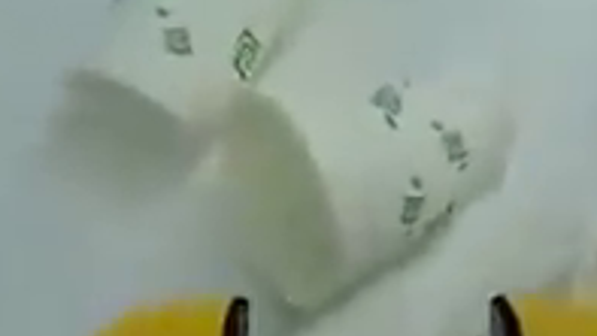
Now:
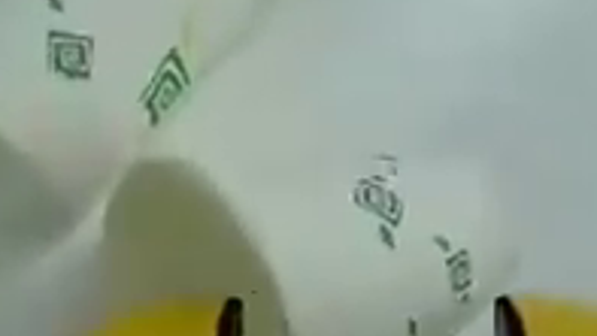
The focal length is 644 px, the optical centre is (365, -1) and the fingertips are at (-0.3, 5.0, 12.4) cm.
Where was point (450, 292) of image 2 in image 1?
[448, 162]
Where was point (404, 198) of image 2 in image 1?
[404, 96]
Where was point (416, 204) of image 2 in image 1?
[419, 102]
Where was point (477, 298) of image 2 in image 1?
[476, 172]
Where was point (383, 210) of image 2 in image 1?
[388, 105]
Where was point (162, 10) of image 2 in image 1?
[235, 4]
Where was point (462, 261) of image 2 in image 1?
[455, 137]
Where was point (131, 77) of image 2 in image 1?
[222, 49]
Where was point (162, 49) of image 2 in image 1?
[237, 30]
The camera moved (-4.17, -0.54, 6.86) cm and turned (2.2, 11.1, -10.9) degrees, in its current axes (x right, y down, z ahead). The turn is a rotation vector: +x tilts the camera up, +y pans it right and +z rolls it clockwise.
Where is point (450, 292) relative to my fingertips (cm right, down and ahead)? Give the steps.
Same point in image 1: (448, 162)
Lens distortion: noticeable, but triangulation still works here
Corrected for the turn = (448, 162) rotated by (-2.2, -11.1, 10.9) degrees = (289, 189)
Shift in x = 289 - 450 = -161 px
Pixels from centre = 289 - 365 = -76 px
Depth = (focal length * move right - pixels from centre * move ahead) / shift = (644 * (-4.17) - (-76) * 6.86) / (-161) = (-2685.48 - (-521.36)) / (-161) = -2164.12 / (-161) = 13.4 cm
Right of the camera: about 1.9 cm
Down from the camera: about 6.7 cm
Offset = (right, down, depth) - fingertips = (1.9, 6.7, 13.4) - (-0.3, 5.0, 12.4) = (2.2, 1.7, 1.0) cm
Would closing now pinch that exact spot? maybe
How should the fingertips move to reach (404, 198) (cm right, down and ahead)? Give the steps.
Same point in image 1: (404, 96)
Lens distortion: small
Corrected for the turn = (404, 96) rotated by (-2.2, -11.1, 10.9) degrees = (257, 116)
Shift in x = 257 - 404 = -147 px
Pixels from centre = 257 - 365 = -108 px
Depth = (focal length * move right - pixels from centre * move ahead) / shift = (644 * (-4.17) - (-108) * 6.86) / (-147) = (-2685.48 - (-740.88)) / (-147) = -1944.6 / (-147) = 13.2 cm
Right of the camera: about 0.8 cm
Down from the camera: about 4.3 cm
Offset = (right, down, depth) - fingertips = (0.8, 4.3, 13.2) - (-0.3, 5.0, 12.4) = (1.1, -0.7, 0.8) cm
Would closing now pinch that exact spot? maybe
